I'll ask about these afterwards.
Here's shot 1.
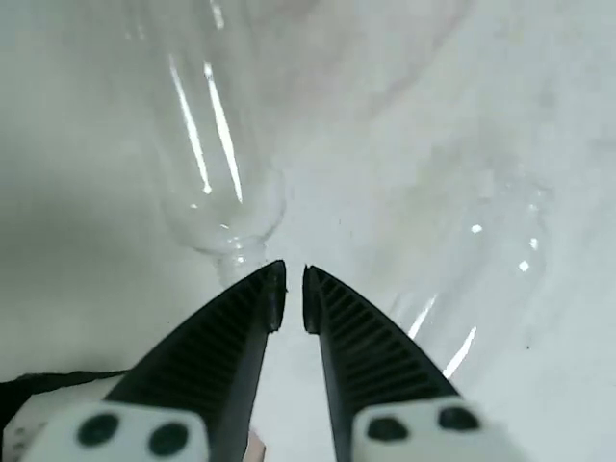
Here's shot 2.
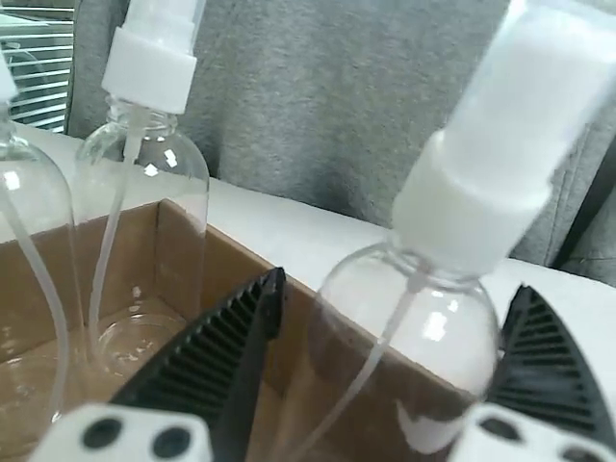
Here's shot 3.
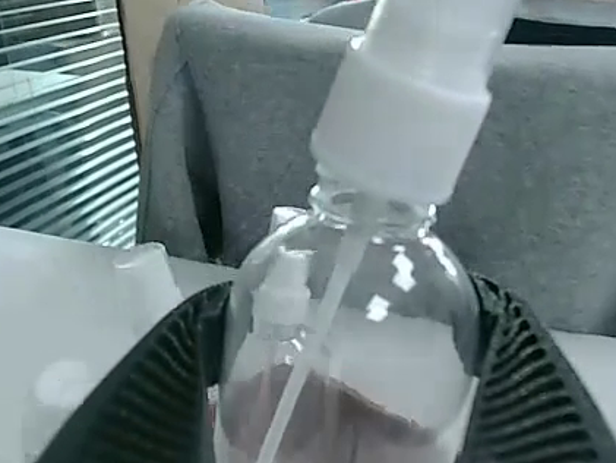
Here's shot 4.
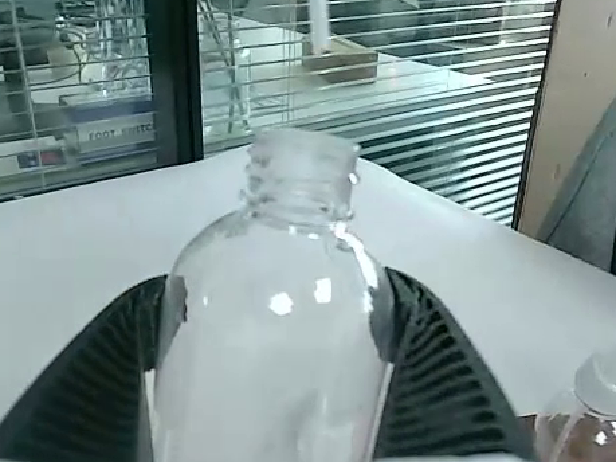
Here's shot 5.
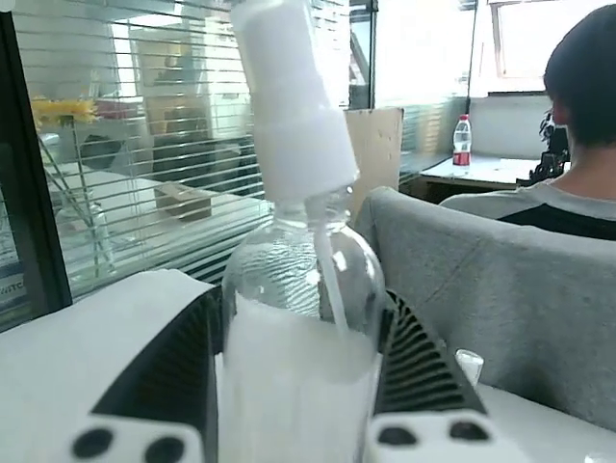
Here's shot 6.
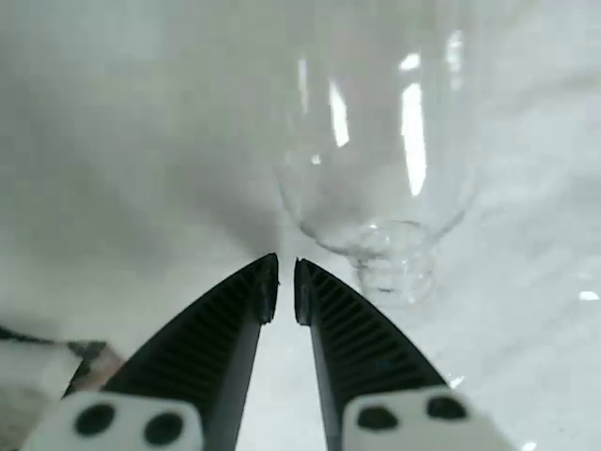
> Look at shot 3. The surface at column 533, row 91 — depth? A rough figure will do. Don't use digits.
thirty-nine centimetres
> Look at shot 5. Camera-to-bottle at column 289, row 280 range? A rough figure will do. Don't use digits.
eleven centimetres
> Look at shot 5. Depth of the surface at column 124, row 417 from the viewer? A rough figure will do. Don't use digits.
seven centimetres
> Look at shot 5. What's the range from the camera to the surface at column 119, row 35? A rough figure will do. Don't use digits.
fifty-nine centimetres
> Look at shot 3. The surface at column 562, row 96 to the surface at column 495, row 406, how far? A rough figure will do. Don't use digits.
thirty-three centimetres
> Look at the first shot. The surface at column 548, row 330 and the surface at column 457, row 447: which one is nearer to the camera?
the surface at column 457, row 447
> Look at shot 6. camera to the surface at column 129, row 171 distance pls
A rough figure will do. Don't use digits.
twelve centimetres
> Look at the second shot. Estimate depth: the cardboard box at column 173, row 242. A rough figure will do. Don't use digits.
fourteen centimetres
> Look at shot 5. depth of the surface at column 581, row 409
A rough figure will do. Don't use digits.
forty-four centimetres
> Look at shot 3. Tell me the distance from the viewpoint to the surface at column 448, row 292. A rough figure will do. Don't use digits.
twelve centimetres
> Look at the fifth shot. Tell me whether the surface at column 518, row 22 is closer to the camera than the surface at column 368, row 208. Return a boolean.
false
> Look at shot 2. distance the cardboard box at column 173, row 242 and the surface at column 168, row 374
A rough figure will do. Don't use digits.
six centimetres
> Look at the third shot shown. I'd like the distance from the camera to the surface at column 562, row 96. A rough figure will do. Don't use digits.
thirty-eight centimetres
